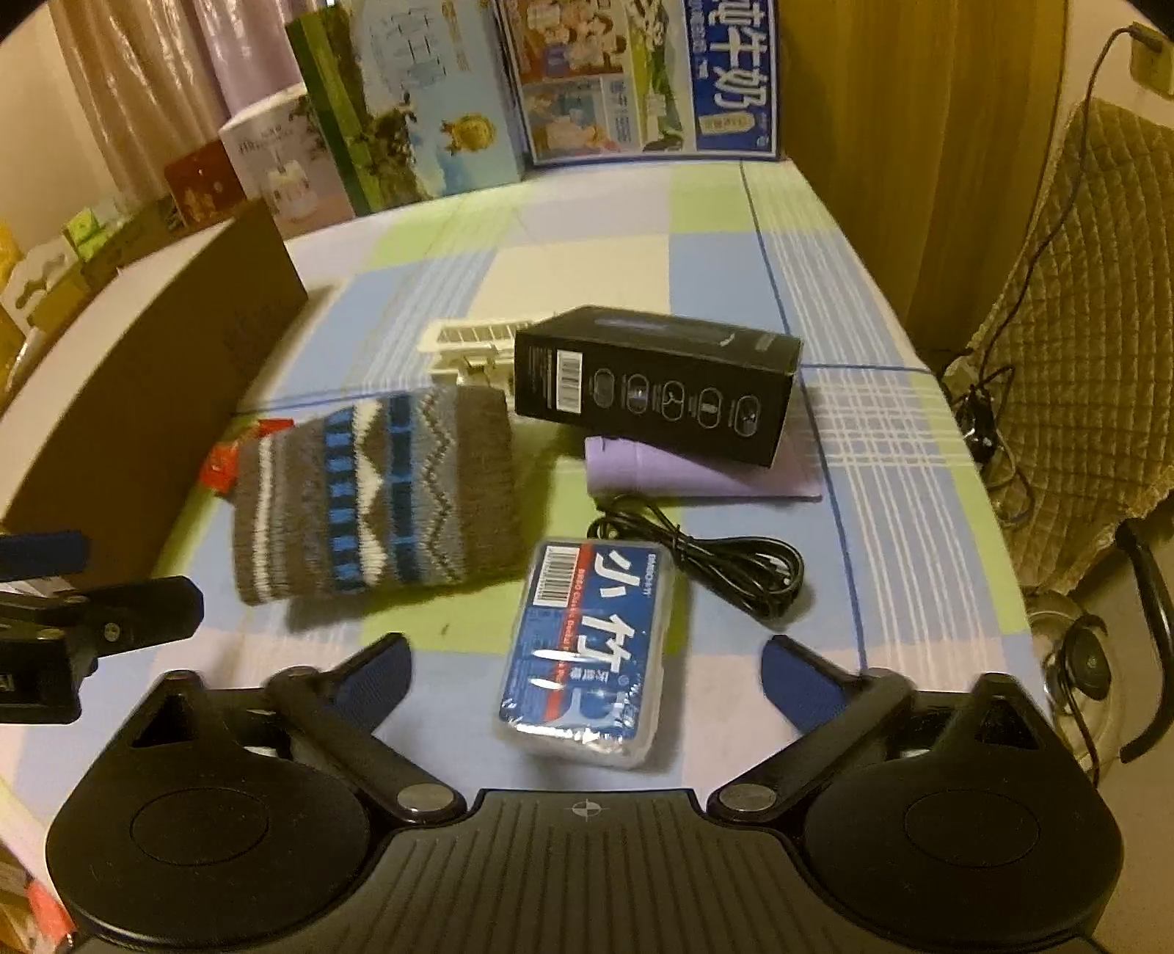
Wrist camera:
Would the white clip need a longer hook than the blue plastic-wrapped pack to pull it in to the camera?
Yes

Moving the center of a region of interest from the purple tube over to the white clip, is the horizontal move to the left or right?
Left

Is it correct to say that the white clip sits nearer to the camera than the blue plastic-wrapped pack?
No

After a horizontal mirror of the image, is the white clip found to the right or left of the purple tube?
Right

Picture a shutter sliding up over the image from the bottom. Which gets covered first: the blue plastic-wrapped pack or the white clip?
The blue plastic-wrapped pack

